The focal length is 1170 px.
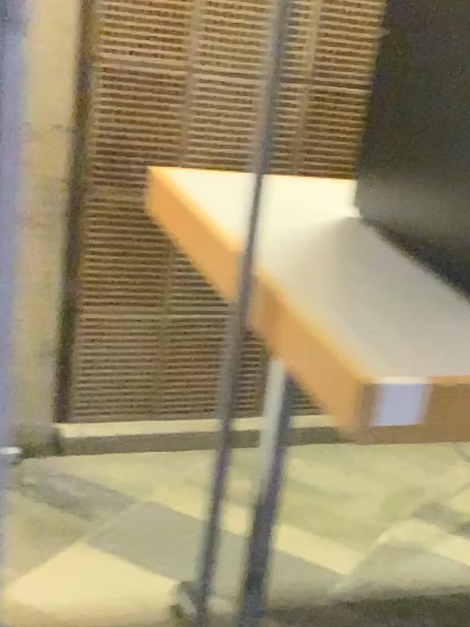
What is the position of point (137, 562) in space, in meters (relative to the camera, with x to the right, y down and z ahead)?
(-0.18, 0.45, 2.13)

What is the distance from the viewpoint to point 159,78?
2.36 m

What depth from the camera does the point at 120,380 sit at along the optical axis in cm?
254

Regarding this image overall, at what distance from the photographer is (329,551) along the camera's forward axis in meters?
2.26

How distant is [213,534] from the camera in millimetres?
1688

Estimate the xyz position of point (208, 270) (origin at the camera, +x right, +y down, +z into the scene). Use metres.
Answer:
(-0.03, -0.05, 1.48)

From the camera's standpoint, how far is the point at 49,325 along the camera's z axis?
7.93ft

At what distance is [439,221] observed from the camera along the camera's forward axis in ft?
4.74

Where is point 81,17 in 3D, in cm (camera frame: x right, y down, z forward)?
(-28, -55, 225)

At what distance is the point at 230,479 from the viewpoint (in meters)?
2.38

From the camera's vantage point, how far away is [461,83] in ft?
4.48

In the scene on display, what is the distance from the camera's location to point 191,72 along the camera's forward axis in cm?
237
